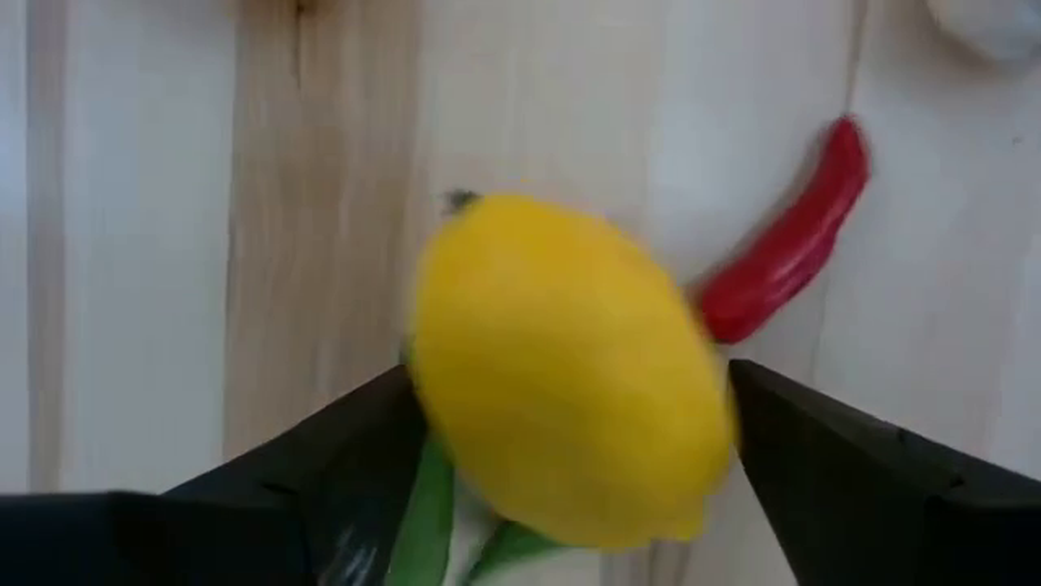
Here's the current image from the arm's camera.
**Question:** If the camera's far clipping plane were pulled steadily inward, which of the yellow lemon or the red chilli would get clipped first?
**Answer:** the red chilli

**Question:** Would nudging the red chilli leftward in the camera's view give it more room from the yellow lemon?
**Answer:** no

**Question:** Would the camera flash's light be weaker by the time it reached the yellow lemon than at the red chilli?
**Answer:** no

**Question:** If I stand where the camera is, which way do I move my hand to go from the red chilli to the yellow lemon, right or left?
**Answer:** left

